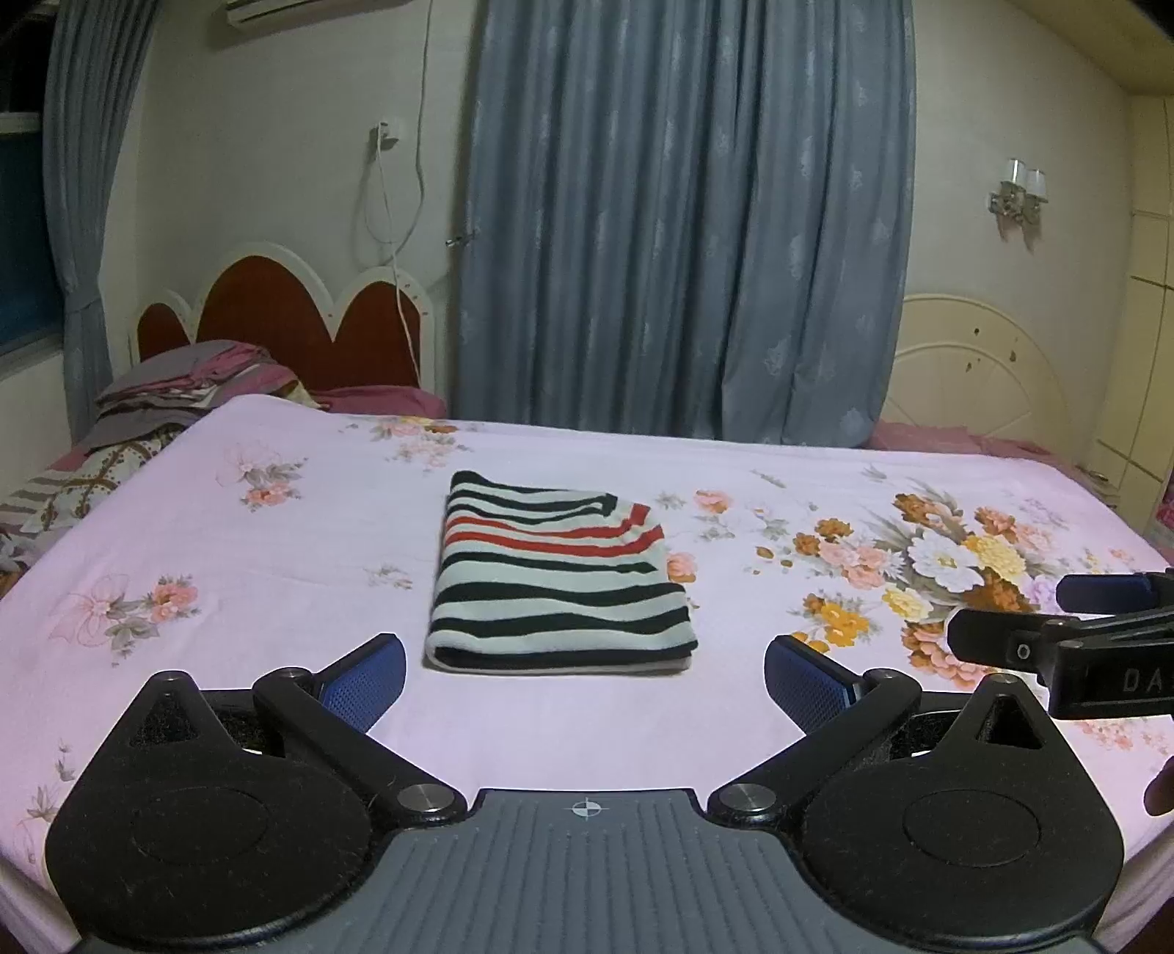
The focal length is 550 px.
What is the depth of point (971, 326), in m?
1.80
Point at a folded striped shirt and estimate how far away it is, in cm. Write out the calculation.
Pixel: (557, 579)
Edge pixels: (437, 567), (688, 604)
Apparent size = sqrt((688 - 437)^2 + (604 - 567)^2) = 254 px
True size: about 22.0 cm
Depth = focal length * true size / apparent size = 550 * 22.0 / 254 = 47.6 cm
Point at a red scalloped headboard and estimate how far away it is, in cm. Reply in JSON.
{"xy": [293, 330], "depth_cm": 178.9}
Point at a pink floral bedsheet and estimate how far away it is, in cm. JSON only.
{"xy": [219, 557], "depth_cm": 49.5}
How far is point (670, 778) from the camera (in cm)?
33.7
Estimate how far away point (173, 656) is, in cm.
36.2
